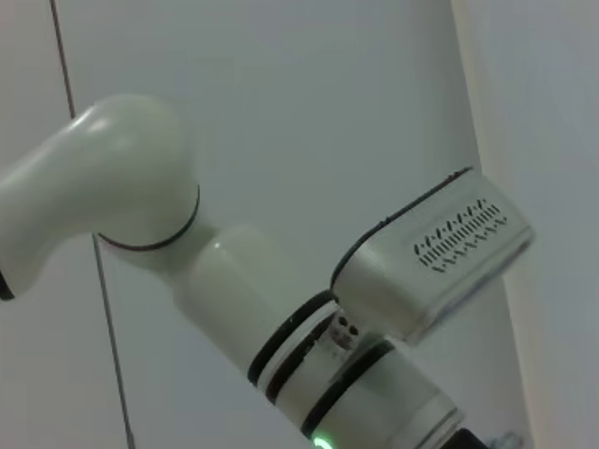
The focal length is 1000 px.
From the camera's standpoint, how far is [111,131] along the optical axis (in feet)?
1.418

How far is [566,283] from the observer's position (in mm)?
838

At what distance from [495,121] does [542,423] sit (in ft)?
0.904

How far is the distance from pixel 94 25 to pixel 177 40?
6.7 centimetres

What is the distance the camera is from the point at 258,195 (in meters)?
0.845

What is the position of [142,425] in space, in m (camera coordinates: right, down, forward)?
(-0.126, 0.161, 0.798)

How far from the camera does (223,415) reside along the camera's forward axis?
822 millimetres

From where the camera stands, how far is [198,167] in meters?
0.828

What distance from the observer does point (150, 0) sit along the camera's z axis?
2.695ft

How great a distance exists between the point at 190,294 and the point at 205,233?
0.098 ft

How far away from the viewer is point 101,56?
805mm

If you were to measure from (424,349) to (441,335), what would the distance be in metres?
0.020

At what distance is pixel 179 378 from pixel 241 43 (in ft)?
0.936

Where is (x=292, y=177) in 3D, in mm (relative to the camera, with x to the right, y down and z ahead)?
(-6, -40, 857)

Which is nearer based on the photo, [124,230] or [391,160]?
[124,230]

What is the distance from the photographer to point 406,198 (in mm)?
892

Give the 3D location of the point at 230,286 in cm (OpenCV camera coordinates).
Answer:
(-3.2, 2.9, 46.1)

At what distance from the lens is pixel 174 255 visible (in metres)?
0.472

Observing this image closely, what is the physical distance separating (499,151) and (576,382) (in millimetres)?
212

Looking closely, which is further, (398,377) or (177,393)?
(177,393)
